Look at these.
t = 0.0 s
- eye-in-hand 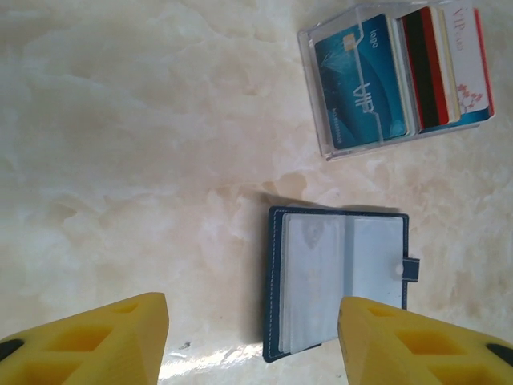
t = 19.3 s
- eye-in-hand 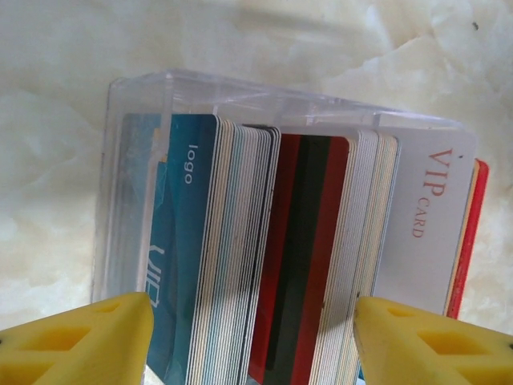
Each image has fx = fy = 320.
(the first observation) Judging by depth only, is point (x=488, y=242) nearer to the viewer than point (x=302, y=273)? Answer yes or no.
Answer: No.
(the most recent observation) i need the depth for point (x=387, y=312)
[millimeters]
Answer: From the lens, point (x=387, y=312) is about 78 millimeters away.
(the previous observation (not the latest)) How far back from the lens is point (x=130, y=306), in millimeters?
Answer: The scene depth at point (x=130, y=306) is 82 millimeters.
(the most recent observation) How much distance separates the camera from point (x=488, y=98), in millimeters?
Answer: The distance from the camera to point (x=488, y=98) is 204 millimeters.
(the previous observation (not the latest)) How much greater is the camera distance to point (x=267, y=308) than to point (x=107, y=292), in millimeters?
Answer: The extra depth of point (x=267, y=308) over point (x=107, y=292) is 30 millimeters.
